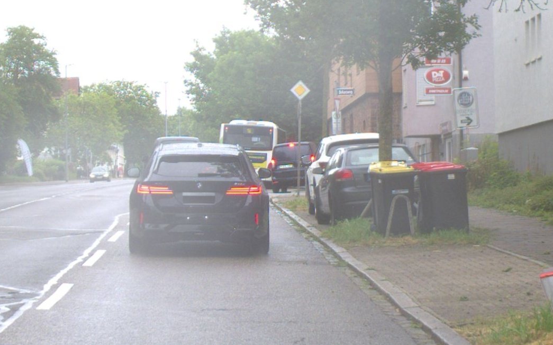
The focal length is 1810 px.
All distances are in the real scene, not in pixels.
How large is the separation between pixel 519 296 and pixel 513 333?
3745 millimetres

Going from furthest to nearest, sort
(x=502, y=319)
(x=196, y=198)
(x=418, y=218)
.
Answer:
1. (x=418, y=218)
2. (x=196, y=198)
3. (x=502, y=319)

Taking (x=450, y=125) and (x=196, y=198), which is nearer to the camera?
(x=196, y=198)

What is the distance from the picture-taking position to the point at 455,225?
26.5 meters

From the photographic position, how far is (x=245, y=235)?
23331 millimetres

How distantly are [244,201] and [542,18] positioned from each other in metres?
20.4

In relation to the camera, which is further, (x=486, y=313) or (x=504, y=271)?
(x=504, y=271)

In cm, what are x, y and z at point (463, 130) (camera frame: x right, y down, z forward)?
(658, -146, 6410)

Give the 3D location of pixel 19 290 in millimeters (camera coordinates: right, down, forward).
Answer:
(-2627, 1204, 18510)

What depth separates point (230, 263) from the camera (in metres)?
23.3

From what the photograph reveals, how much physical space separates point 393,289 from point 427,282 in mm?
863

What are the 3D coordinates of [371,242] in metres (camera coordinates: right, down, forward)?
(1.36, 0.99, 25.91)

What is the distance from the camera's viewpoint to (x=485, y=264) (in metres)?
21.6

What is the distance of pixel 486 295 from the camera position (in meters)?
17.5

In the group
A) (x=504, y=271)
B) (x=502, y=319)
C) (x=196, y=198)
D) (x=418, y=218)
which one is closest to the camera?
(x=502, y=319)

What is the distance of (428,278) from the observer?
20.1 metres

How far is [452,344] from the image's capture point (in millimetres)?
13878

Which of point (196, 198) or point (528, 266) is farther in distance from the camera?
point (196, 198)

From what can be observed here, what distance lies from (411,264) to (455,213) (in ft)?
14.6

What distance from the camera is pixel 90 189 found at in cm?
2330

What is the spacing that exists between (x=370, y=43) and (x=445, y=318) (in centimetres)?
1290

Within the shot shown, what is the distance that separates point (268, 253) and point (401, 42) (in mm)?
5727

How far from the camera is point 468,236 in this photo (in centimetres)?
2576
